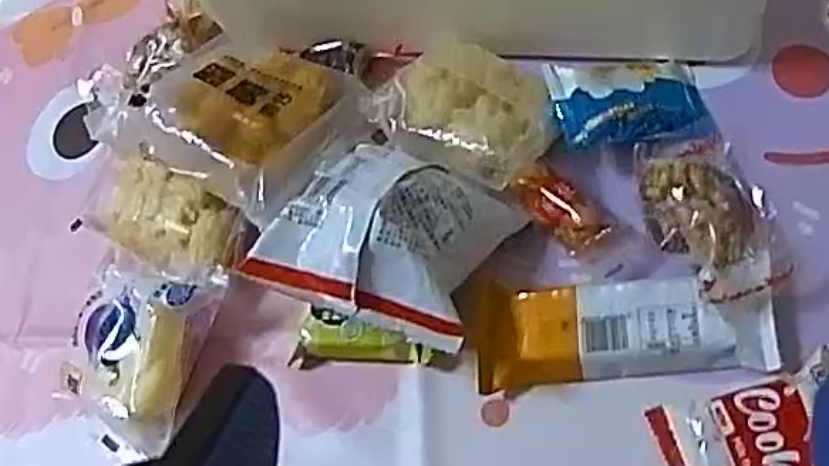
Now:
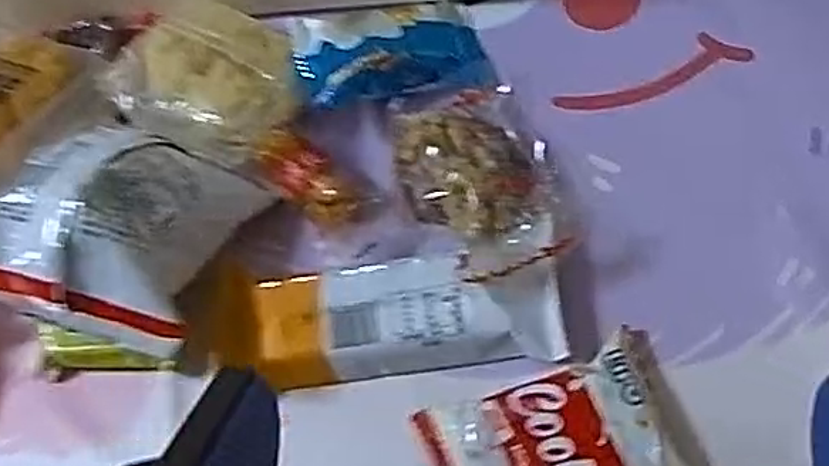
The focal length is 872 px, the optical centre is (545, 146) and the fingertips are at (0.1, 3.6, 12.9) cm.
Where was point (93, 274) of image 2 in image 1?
[385, 277]
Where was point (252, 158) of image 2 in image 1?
[511, 185]
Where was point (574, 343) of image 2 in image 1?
[784, 357]
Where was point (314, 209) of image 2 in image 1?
[565, 233]
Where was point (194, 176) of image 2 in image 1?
[466, 198]
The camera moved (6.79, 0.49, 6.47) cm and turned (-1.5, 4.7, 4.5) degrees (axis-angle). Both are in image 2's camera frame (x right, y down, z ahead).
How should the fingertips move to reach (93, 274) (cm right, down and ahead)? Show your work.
Same point in image 1: (385, 277)
Lens distortion: too large to triangulate
Depth ≈ 26.5 cm
Right of the camera ≈ -15.3 cm
Down from the camera ≈ 4.4 cm
Offset = (right, down, depth) - fingertips = (-15.3, 4.4, 26.5) - (0.1, 3.6, 12.9) = (-15.4, 0.8, 13.6) cm
Would closing now pinch that exact spot? no
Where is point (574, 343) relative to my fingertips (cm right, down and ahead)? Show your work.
Same point in image 1: (784, 357)
Lens distortion: too large to triangulate
Depth ≈ 30.6 cm
Right of the camera = (x - centre x) · depth / focal length = (574 - 545) · 30.6 / 872 = 1.0 cm
Down from the camera = (y - centre y) · depth / focal length = (343 - 146) · 30.6 / 872 = 6.9 cm
Offset = (right, down, depth) - fingertips = (1.0, 6.9, 30.6) - (0.1, 3.6, 12.9) = (0.9, 3.3, 17.7) cm
Would closing now pinch that exact spot? no
